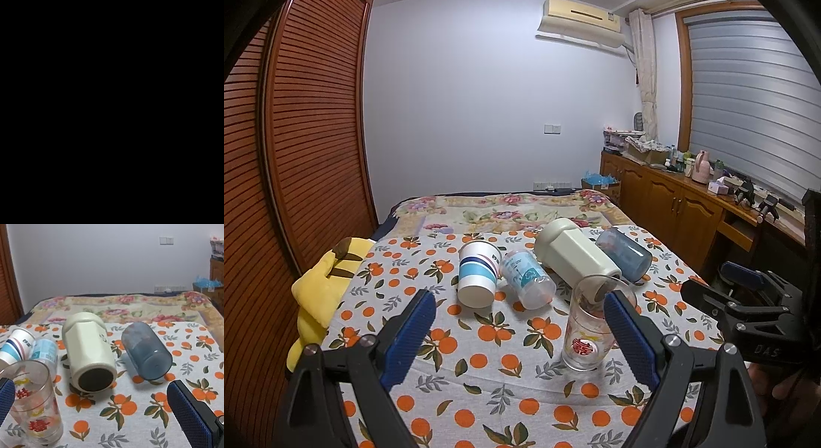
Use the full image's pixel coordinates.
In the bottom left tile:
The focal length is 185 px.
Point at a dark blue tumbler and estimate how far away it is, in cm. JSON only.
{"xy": [145, 354], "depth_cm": 28.2}
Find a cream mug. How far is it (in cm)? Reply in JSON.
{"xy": [88, 356], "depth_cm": 26.7}
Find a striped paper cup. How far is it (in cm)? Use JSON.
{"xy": [14, 348], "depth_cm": 33.7}
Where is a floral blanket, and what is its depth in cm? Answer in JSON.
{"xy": [126, 308], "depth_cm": 125.7}
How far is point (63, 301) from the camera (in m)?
1.455
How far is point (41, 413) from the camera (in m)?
0.175
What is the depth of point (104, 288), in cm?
227.0
